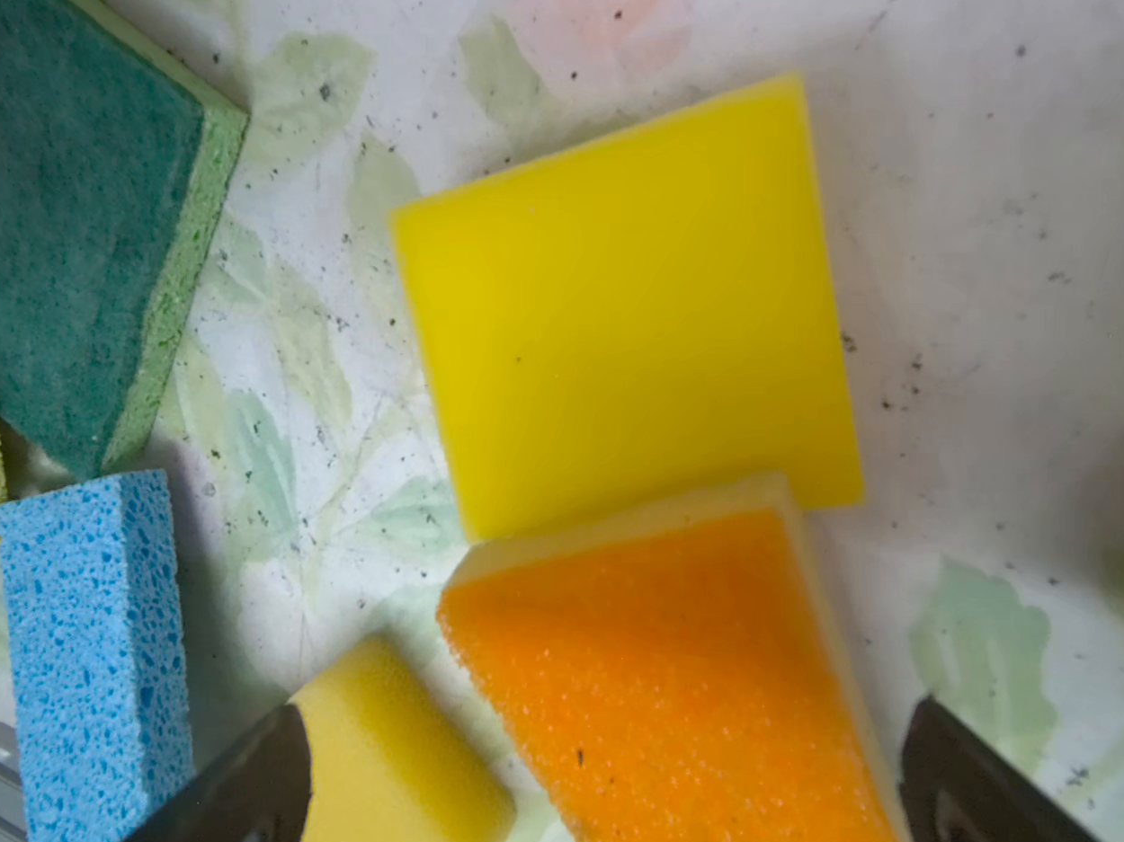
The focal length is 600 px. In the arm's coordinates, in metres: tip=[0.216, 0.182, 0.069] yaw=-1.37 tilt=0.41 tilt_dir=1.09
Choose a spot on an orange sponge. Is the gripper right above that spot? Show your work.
Orange sponge: at (673, 688)
Going straight down, the gripper lands at: (625, 673)
Offset right in the image ≈ 0.009 m
Offset up in the image ≈ -0.002 m
Image right, in the arm's axes = (cos(yaw), sin(yaw)) = (cos(-1.37), sin(-1.37)) = (0.199, -0.980)
Image up, in the arm's axes = (-sin(yaw), cos(yaw)) = (0.980, 0.199)
Move = offset right · image right + offset up · image up = 0.009 · (0.199, -0.980) + (-0.002) · (0.980, 0.199) = (0.000, -0.009) m
New position = tip + move = (0.216, 0.182) + (0.000, -0.009) = (0.216, 0.173) m
Distance to move = √(0.000² + (-0.009)²) = 0.009 m
Lined up (within 0.02 m)? 0.009 < 0.02, so yes
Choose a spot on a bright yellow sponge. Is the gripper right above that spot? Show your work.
Bright yellow sponge: at (627, 306)
Going straight down, the gripper lands at: (625, 673)
Offset right in the image ≈ -0.005 m
Offset up in the image ≈ 0.059 m
Image right, in the arm's axes = (cos(yaw), sin(yaw)) = (cos(-1.37), sin(-1.37)) = (0.199, -0.980)
Image up, in the arm's axes = (-sin(yaw), cos(yaw)) = (0.980, 0.199)
Move = offset right · image right + offset up · image up = -0.005 · (0.199, -0.980) + 0.059 · (0.980, 0.199) = (0.057, 0.017) m
New position = tip + move = (0.216, 0.182) + (0.057, 0.017) = (0.273, 0.199) m
Distance to move = √(0.057² + 0.017²) = 0.059 m
Lined up (within 0.02 m)? 0.059 ≥ 0.02, so no
